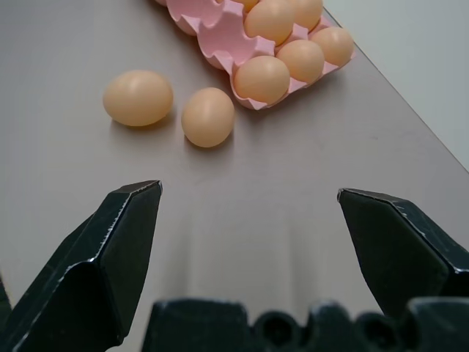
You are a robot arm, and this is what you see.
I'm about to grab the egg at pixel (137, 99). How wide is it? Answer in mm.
That'd be about 49 mm.
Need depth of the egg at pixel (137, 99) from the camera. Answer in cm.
20.1 cm from the camera.
